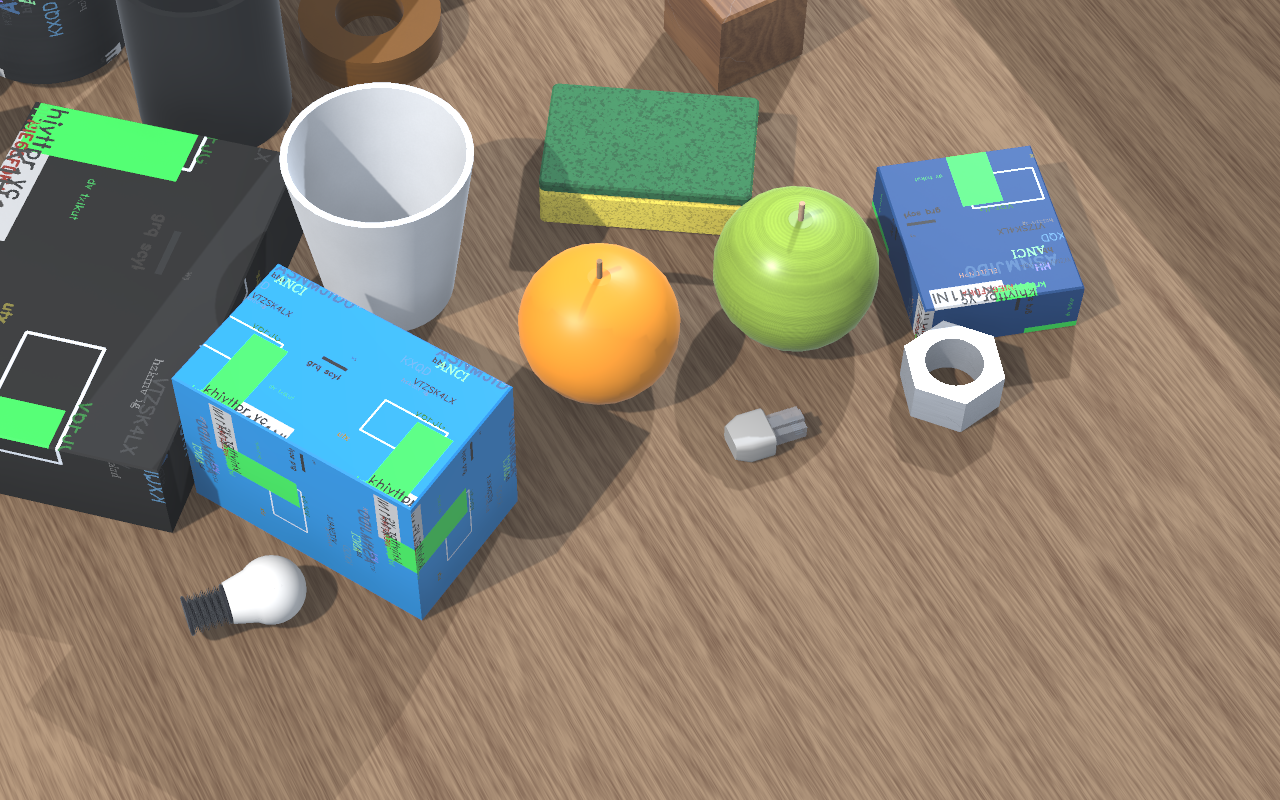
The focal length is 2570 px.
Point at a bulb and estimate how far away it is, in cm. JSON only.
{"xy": [250, 596], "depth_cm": 100.4}
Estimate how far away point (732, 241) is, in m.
1.07
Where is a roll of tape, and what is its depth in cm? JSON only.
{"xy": [370, 53], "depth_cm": 118.2}
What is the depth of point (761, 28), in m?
1.18
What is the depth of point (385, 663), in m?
1.01
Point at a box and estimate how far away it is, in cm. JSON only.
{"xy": [120, 300], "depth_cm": 106.2}
